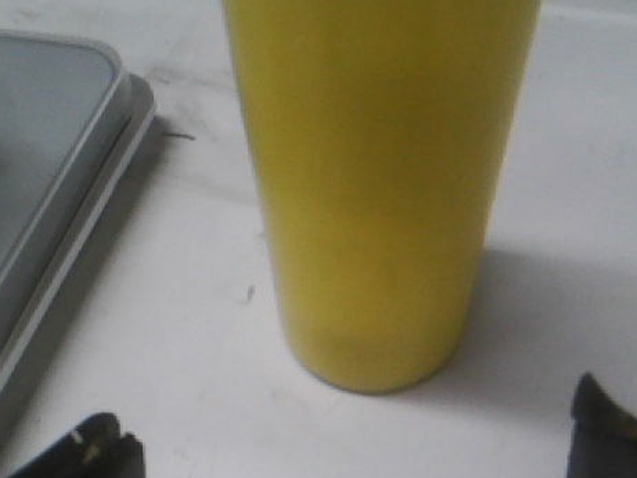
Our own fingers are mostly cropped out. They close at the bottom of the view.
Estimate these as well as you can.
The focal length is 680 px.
> How far do I shift left or right to line up with the cup at pixel (380, 61)?
4 mm to the right
> quick check: the scale at pixel (24, 128) left or right of the tool tip
Left
> Along the line the hand is pointing, how far ahead of the fingertips does the cup at pixel (380, 61) lie?
22 mm
> What's the approach distance from the fingertips to the scale at pixel (24, 128)?
141 mm
